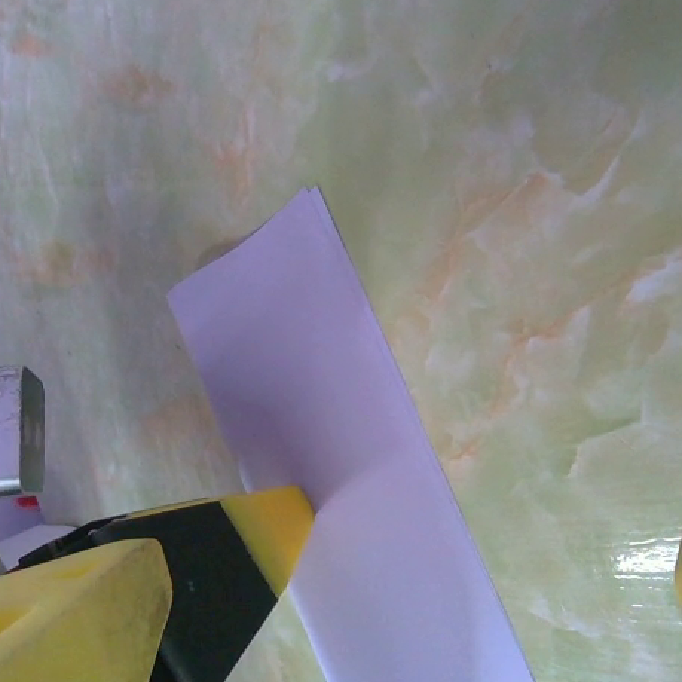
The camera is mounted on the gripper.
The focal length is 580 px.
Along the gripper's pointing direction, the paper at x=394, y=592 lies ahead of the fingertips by 0.084 meters.
